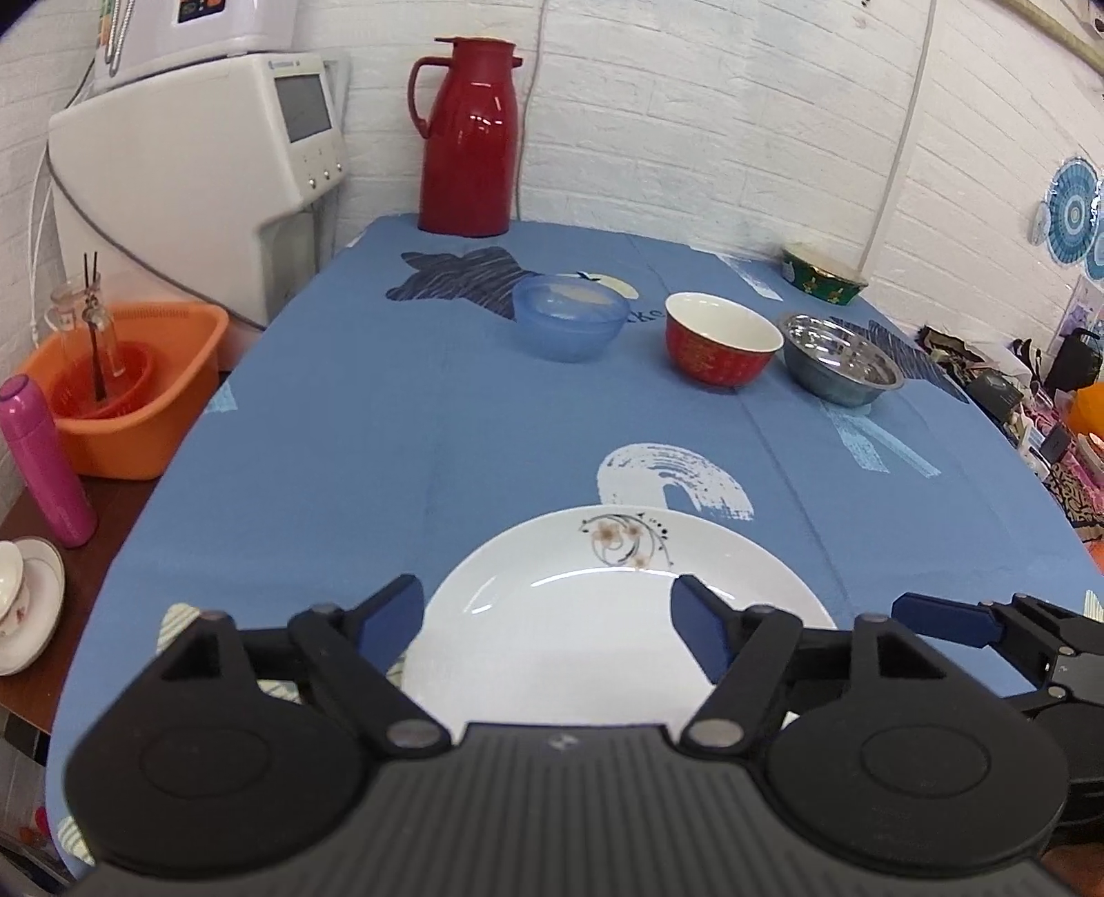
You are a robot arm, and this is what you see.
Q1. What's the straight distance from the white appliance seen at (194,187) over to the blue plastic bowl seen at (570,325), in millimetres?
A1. Estimated: 527 mm.

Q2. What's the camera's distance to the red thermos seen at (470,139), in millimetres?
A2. About 582 mm.

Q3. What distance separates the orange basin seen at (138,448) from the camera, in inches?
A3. Depth: 16.0 in.

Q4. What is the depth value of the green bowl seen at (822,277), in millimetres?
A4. Around 703 mm.

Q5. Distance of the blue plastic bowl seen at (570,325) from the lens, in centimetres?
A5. Depth: 38.2 cm.

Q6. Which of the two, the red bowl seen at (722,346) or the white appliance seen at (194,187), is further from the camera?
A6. My answer is the white appliance.

